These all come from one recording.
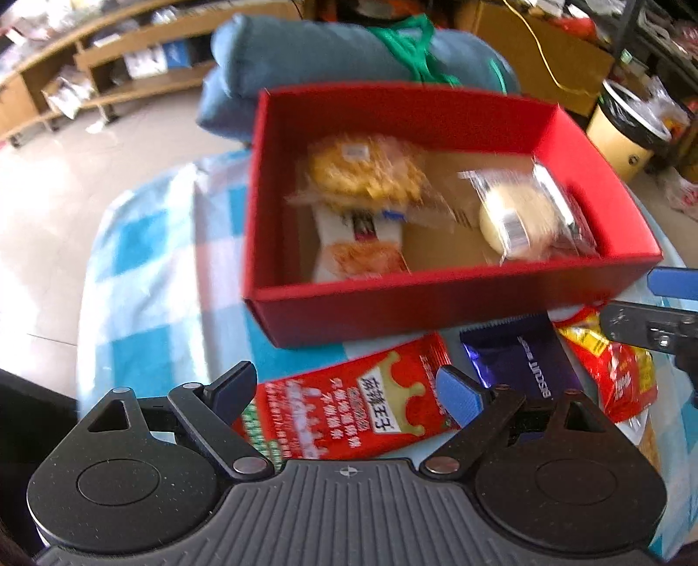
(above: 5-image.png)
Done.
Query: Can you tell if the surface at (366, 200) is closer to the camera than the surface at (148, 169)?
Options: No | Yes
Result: Yes
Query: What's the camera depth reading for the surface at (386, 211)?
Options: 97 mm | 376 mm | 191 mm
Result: 191 mm
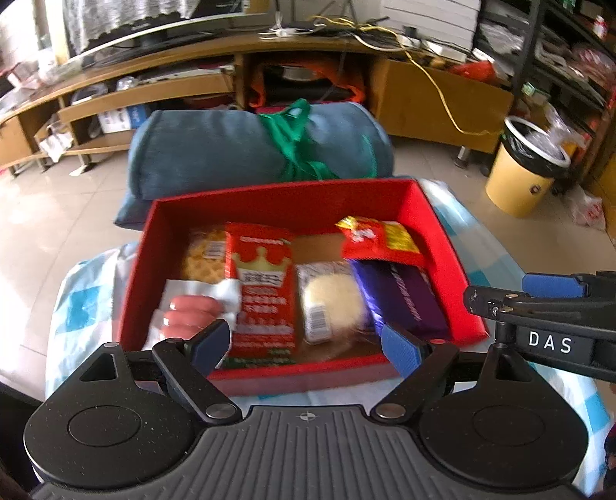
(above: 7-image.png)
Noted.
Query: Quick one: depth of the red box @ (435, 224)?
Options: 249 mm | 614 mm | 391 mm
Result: 249 mm
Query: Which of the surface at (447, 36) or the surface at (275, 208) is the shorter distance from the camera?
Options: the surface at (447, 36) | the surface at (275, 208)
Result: the surface at (275, 208)
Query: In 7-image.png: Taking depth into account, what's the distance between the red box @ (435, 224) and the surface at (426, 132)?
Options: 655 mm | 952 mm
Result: 655 mm
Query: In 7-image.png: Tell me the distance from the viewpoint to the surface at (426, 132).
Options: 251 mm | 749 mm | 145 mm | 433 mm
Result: 749 mm
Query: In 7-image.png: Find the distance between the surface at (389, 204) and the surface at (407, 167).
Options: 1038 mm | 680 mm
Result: 680 mm
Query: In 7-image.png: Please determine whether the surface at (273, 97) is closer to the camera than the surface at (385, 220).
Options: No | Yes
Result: No
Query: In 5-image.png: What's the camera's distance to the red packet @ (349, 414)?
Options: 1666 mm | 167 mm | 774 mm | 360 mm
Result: 167 mm
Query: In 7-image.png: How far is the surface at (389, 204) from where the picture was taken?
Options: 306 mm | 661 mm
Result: 306 mm
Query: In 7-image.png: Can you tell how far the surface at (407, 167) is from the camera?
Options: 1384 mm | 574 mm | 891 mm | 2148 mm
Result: 891 mm
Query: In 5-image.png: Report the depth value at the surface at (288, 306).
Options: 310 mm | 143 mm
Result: 143 mm
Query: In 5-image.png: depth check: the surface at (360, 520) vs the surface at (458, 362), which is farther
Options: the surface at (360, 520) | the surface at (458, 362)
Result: the surface at (458, 362)
